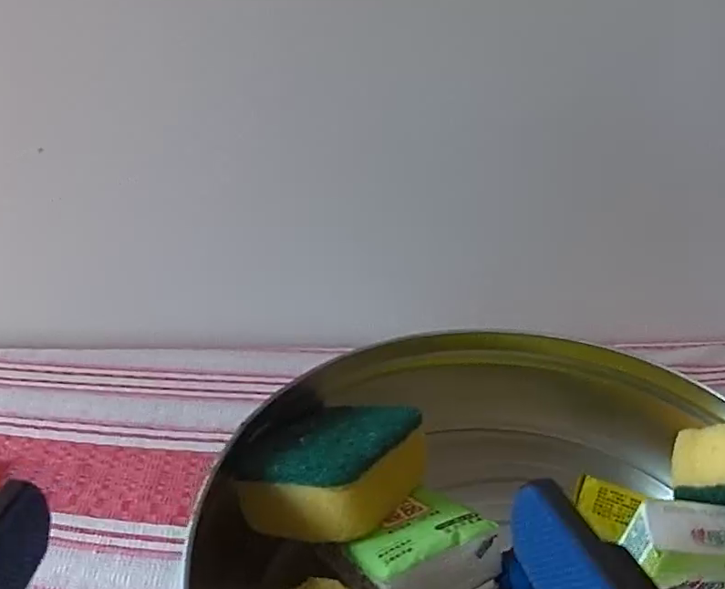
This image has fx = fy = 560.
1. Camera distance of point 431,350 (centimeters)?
26.2 cm.
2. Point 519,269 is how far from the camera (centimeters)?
37.7 cm.
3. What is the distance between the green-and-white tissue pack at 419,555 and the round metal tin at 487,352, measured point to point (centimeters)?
12.5 cm.
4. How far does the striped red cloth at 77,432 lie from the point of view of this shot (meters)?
0.270 m.
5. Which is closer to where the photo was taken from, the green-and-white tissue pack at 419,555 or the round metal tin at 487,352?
The green-and-white tissue pack.
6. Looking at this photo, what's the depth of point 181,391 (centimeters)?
31.7 cm.
